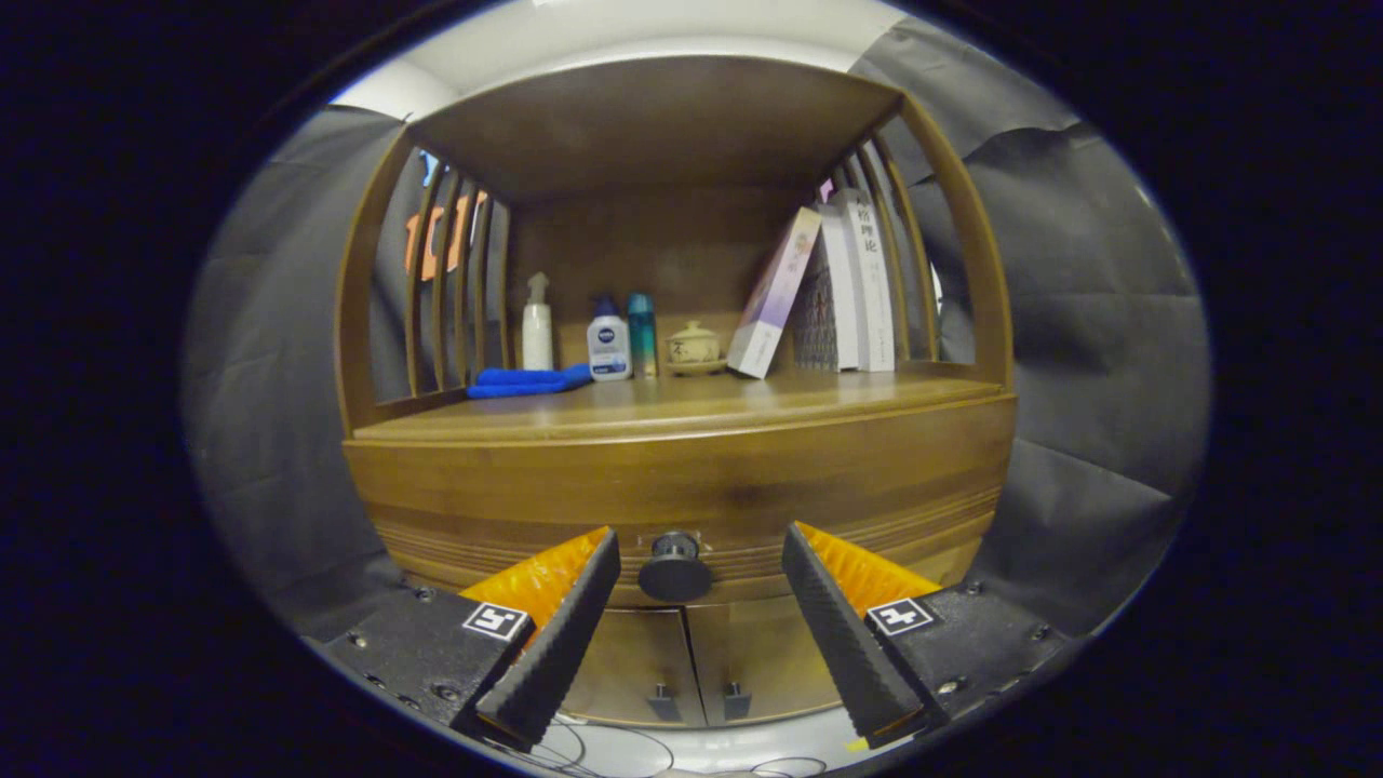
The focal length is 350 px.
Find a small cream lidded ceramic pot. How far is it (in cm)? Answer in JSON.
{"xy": [692, 348], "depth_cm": 45.5}
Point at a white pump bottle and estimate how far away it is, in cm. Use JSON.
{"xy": [538, 327], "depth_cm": 46.2}
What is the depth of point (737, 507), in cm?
18.4
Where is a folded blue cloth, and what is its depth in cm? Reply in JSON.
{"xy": [527, 380], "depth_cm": 40.5}
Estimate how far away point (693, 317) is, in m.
0.511
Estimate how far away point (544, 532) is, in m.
0.180
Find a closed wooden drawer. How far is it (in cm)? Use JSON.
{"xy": [692, 502], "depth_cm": 18.2}
